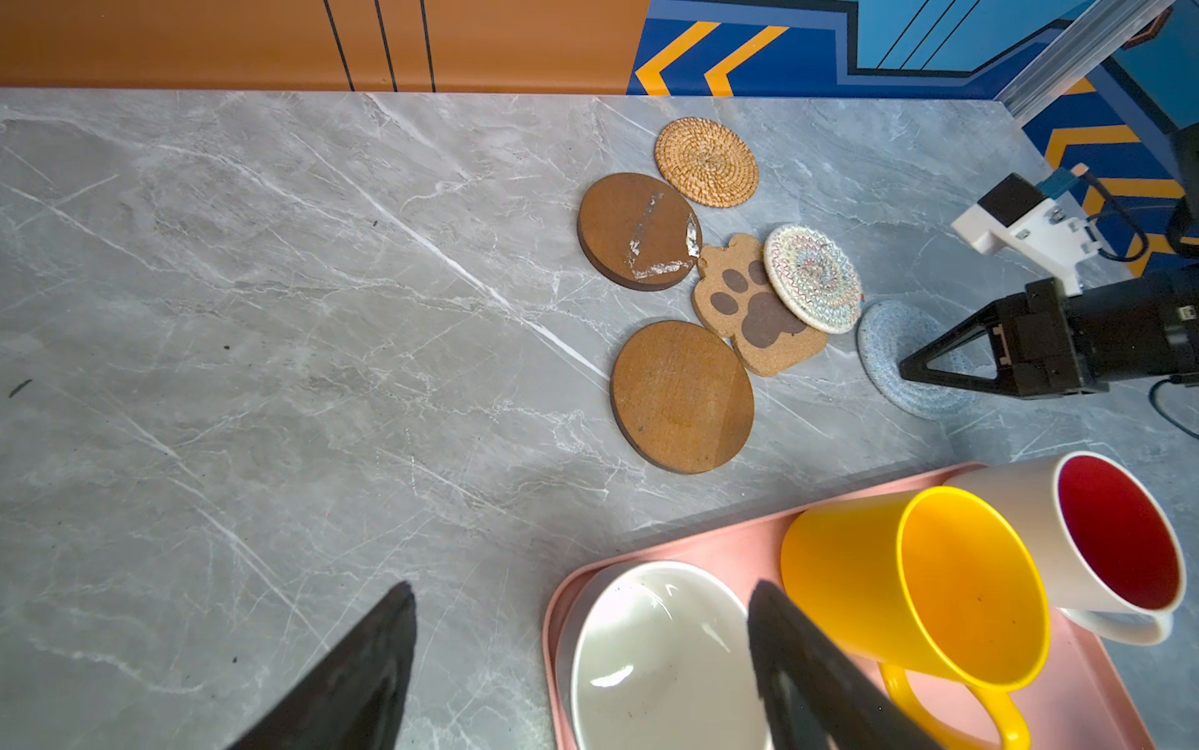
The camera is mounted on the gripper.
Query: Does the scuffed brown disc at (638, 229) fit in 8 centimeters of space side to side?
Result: no
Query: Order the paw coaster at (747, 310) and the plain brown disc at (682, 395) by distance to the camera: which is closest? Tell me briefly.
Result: Looks like the plain brown disc.
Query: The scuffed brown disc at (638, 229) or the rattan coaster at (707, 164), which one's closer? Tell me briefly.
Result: Closer: the scuffed brown disc
